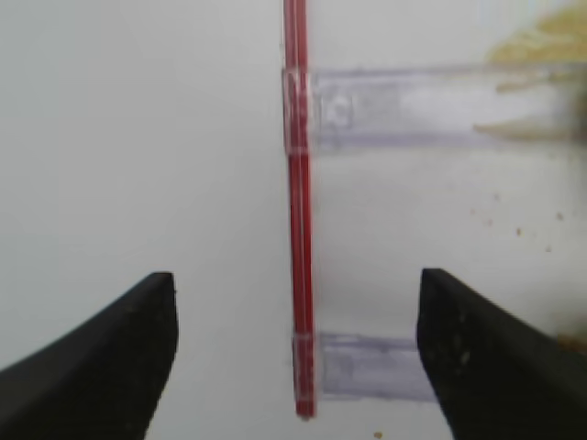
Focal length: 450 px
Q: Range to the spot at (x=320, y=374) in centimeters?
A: I'd say 26.0 cm.
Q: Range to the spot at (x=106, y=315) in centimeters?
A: I'd say 9.2 cm.
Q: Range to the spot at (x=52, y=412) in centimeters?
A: I'd say 6.2 cm.
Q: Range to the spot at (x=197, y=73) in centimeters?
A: I'd say 22.5 cm.
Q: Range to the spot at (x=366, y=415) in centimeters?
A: I'd say 26.3 cm.
